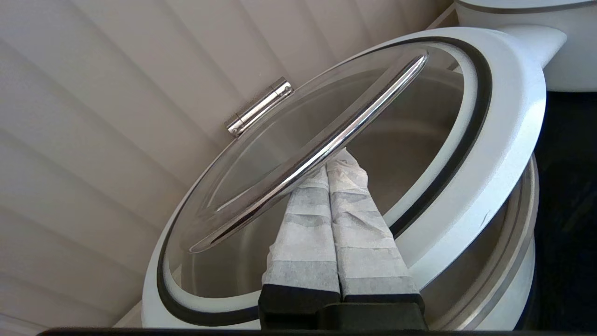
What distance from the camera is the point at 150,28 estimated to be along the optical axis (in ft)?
1.211

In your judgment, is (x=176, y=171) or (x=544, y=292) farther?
(x=176, y=171)

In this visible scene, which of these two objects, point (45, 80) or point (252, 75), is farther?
point (252, 75)

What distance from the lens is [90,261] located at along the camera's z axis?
1.409ft

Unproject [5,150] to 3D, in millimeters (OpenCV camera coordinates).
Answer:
(-333, -26, 340)

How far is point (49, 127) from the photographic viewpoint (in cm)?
35.4

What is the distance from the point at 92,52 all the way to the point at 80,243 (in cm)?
25.4

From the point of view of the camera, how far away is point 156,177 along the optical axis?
0.432 meters

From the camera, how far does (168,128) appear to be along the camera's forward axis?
1.369ft

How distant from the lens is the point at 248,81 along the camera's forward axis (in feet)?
1.455

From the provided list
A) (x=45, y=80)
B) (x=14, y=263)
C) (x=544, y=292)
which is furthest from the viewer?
(x=14, y=263)

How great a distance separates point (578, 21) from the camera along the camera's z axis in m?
0.273

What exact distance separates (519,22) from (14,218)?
24.19 inches

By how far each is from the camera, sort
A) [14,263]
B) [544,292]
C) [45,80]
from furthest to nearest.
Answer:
[14,263], [45,80], [544,292]

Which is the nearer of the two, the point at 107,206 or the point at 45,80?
the point at 45,80

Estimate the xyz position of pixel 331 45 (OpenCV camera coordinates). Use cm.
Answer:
(5.0, -20.2, 47.7)

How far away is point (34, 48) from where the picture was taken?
323 millimetres

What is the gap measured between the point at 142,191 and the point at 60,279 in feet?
0.542

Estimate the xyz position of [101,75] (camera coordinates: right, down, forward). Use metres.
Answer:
(-0.238, -0.118, 0.361)

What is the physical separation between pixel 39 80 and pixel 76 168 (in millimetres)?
109

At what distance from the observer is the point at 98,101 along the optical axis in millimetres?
369

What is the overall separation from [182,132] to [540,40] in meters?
0.425

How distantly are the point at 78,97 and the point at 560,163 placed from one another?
53.7 cm
